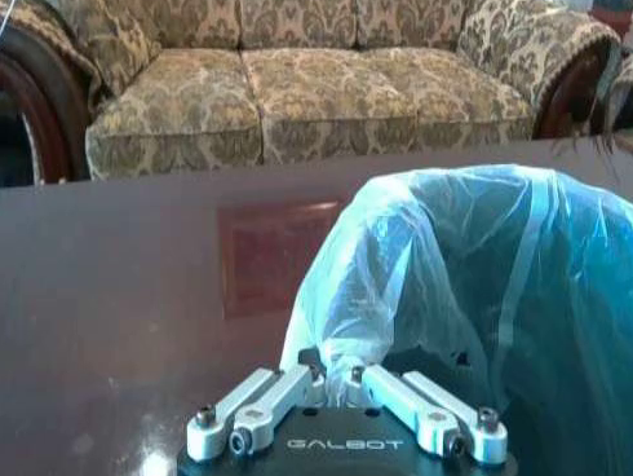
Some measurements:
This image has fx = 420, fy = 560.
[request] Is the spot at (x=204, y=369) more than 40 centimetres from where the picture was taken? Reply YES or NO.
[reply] YES.
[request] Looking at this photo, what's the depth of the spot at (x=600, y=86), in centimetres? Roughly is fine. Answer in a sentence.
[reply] The camera is separated from the spot at (x=600, y=86) by 168 centimetres.
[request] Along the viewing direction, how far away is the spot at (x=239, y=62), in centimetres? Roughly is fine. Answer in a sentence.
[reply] From where the picture was taken, the spot at (x=239, y=62) is about 161 centimetres away.
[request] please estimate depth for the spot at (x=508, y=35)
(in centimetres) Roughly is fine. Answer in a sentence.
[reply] Measured from the camera, the spot at (x=508, y=35) is 177 centimetres away.
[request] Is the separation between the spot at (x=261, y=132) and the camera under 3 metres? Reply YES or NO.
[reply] YES.
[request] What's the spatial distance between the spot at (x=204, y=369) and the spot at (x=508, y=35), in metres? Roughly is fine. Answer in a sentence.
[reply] The spot at (x=204, y=369) and the spot at (x=508, y=35) are 1.72 metres apart.
